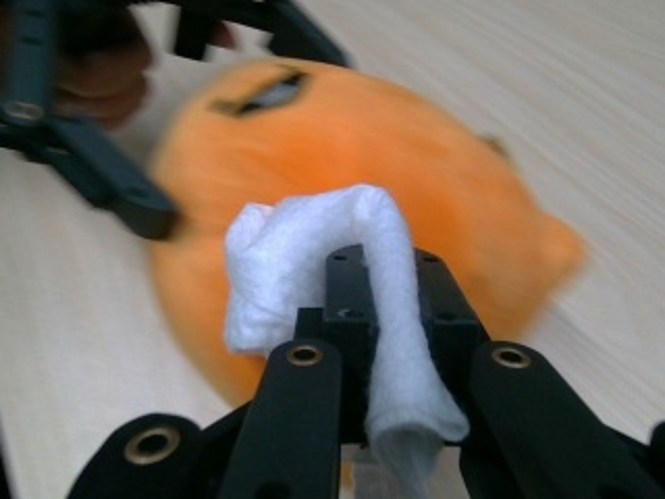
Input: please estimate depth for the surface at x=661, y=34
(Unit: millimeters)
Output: The camera is 319 mm from the surface at x=661, y=34.
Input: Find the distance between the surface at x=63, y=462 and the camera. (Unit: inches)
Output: About 6.7 in from the camera.
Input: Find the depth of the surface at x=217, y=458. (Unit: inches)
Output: It's about 2.4 in away.
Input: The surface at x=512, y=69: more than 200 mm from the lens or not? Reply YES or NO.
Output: YES.
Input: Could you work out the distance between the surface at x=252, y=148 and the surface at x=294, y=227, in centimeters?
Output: It's about 5.2 cm.
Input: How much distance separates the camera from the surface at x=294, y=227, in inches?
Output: Estimated at 3.8 in.
